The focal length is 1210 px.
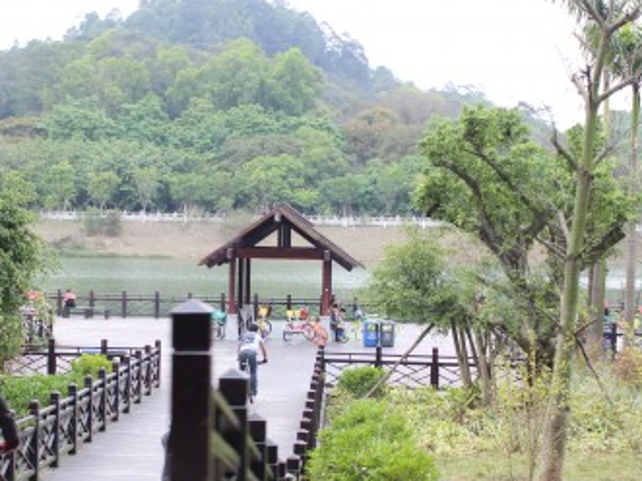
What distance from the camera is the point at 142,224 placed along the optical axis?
222 ft

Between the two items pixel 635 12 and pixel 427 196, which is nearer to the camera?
pixel 635 12

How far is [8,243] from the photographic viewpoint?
2036 centimetres

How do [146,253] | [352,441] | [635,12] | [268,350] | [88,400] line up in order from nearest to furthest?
[352,441] → [635,12] → [88,400] → [268,350] → [146,253]

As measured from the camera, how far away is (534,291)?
20054mm

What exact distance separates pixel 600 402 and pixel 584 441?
3.88ft

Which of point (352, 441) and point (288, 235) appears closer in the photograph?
point (352, 441)

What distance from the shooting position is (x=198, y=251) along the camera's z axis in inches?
2733

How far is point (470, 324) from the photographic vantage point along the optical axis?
2086cm

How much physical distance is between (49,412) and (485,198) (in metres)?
8.90

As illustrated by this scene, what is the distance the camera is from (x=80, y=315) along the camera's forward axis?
4116cm

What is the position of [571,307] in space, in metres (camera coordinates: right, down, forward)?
(2.71, 0.73, 13.23)

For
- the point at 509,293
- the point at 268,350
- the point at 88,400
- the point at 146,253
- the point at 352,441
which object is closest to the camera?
the point at 352,441

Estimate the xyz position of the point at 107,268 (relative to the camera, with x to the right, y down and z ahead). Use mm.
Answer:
(-11380, 1497, 64424)

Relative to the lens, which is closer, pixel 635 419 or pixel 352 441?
pixel 352 441

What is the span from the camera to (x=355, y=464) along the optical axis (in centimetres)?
794

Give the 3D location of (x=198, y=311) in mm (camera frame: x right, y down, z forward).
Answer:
(-378, 219, 3742)

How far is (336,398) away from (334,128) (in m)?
59.6

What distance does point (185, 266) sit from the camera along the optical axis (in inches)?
2628

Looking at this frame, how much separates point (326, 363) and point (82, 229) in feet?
142

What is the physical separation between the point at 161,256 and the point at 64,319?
28932 mm

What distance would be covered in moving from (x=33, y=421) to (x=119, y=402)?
19.9 ft

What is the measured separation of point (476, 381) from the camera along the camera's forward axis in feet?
71.3
